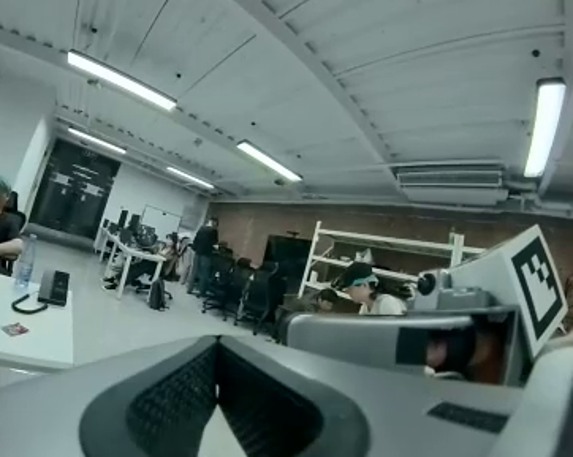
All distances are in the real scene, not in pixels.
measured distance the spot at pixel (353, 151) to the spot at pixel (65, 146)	18.1 feet.
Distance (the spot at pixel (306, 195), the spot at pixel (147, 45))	12.5 feet.
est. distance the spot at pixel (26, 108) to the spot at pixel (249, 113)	11.8 feet.
